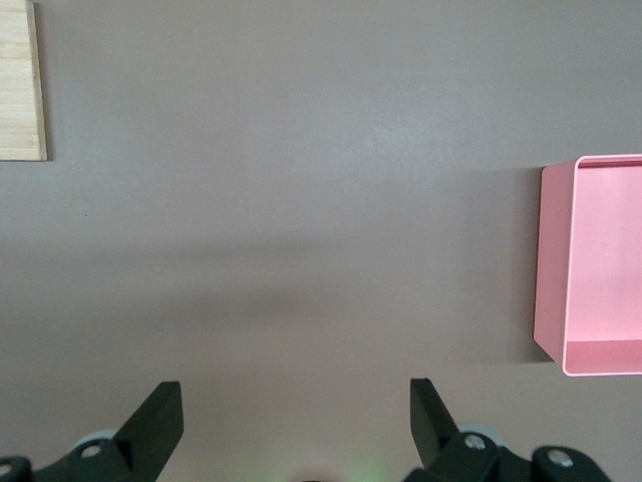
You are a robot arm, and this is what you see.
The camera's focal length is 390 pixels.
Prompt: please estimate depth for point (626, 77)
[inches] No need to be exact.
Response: 24 inches.

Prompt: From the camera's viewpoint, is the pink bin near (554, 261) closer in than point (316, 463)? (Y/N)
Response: Y.

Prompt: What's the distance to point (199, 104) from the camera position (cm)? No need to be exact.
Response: 61 centimetres.

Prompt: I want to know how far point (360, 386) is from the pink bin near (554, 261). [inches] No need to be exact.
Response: 15 inches.

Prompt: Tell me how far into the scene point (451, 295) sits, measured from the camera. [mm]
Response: 656 millimetres.

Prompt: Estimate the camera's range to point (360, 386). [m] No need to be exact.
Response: 0.68 metres.

